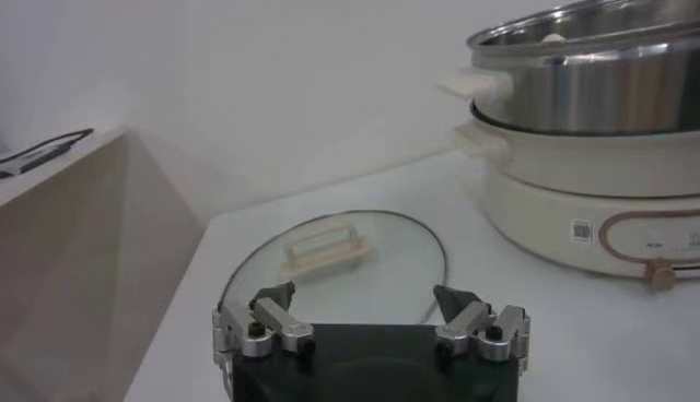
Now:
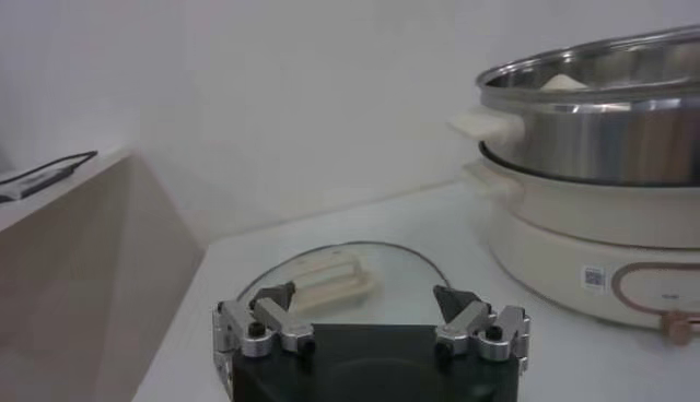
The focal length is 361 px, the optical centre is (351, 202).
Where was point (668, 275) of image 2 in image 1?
[652, 224]
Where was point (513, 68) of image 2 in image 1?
[504, 30]
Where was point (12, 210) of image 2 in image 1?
[12, 185]
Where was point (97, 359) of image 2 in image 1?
[106, 336]
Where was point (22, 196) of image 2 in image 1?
[21, 171]
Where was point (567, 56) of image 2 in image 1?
[558, 16]
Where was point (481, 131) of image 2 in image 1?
[471, 89]
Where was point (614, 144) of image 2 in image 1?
[599, 95]
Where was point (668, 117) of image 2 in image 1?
[656, 63]
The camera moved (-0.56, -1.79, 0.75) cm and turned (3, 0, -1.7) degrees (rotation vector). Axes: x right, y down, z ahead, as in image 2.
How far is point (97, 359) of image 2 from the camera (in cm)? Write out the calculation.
Same point in image 1: (106, 336)
Lens distortion: small
Corrected for the turn = (106, 336) rotated by (-3, 0, 1.7) degrees = (97, 350)
Shift in y = 350 − 359 = -9 px, too small to triangulate
Estimated depth ≈ 75.6 cm
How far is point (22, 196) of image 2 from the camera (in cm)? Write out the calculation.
Same point in image 1: (21, 171)
Lens distortion: small
Corrected for the turn = (21, 171) rotated by (-3, 0, 1.7) degrees = (23, 180)
Shift in y = 180 − 196 = -16 px
Pixels from centre = 180 − 202 = -22 px
Depth = (focal length × move down − pixels from centre × move ahead) ÷ shift = (361 × (-1.79) − (-22) × 0.75) ÷ (-16) = (-646.19 − (-16.5)) ÷ (-16) = -629.69 ÷ (-16) = 39.4 cm
